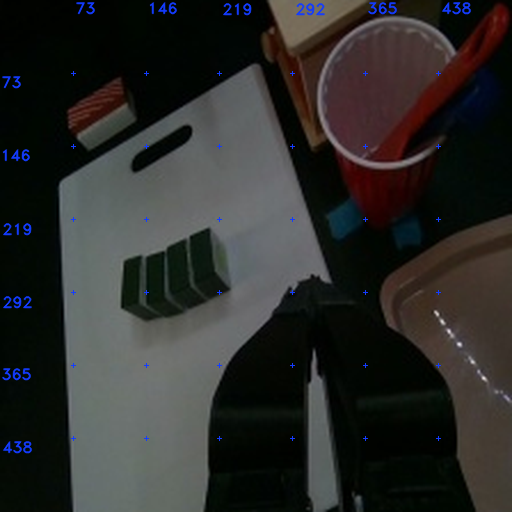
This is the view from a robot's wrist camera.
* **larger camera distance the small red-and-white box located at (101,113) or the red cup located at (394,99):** small red-and-white box
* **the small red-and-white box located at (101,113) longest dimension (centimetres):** 8
